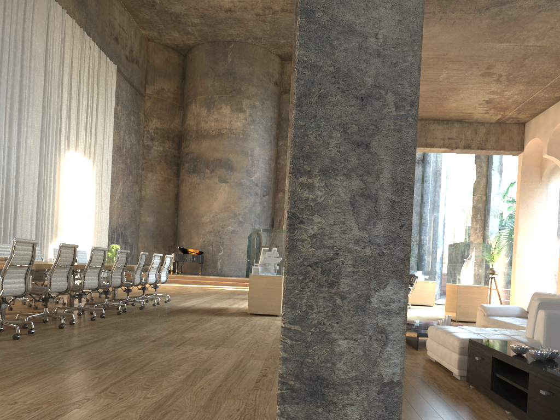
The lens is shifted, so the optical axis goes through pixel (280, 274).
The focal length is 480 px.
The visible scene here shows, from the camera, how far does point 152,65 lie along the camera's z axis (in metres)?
23.5

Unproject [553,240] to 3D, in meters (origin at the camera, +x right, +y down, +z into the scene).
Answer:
(15.73, -1.96, 27.62)

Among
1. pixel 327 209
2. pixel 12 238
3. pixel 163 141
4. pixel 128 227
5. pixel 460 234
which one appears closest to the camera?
pixel 327 209

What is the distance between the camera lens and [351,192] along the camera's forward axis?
5.62 feet

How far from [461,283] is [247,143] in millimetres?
16915

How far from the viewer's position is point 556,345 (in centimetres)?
395

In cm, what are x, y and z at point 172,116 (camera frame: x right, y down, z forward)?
(-543, -802, 2427)

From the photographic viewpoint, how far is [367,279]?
5.62 feet

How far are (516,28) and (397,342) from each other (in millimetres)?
5641

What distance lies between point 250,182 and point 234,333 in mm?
17983

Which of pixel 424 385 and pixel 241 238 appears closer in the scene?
pixel 424 385

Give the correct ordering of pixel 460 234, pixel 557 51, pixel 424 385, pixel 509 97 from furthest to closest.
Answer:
pixel 460 234 → pixel 509 97 → pixel 557 51 → pixel 424 385

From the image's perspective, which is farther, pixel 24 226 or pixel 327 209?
pixel 24 226

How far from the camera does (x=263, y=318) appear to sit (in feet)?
26.6

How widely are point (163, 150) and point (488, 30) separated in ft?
66.5

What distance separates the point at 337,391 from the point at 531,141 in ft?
29.3

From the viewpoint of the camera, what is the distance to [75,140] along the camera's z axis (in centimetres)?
1634

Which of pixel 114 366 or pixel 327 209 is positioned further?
pixel 114 366

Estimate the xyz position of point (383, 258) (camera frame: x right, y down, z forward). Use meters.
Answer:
(0.37, -0.06, 1.71)

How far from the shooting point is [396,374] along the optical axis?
5.61 feet

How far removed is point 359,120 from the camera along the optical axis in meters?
1.71

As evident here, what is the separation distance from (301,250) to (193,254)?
21.2 meters

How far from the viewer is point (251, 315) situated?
8541 mm
